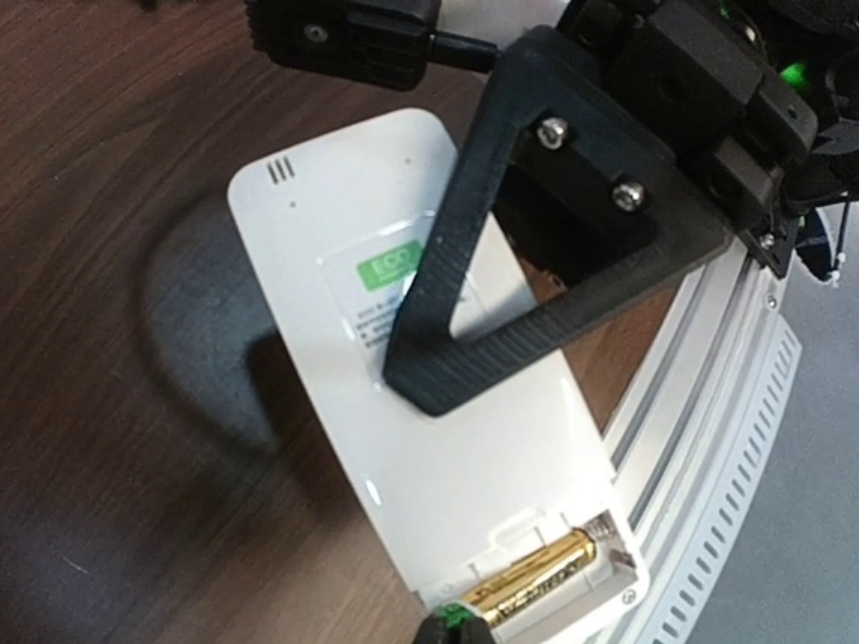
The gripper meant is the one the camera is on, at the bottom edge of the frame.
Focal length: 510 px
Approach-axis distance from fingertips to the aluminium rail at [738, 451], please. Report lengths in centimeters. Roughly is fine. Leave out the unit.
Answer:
18
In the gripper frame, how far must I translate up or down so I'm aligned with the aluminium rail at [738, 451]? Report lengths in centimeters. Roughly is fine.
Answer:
down by 8
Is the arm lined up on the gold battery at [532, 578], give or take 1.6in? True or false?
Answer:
true
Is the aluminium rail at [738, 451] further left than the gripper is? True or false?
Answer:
false
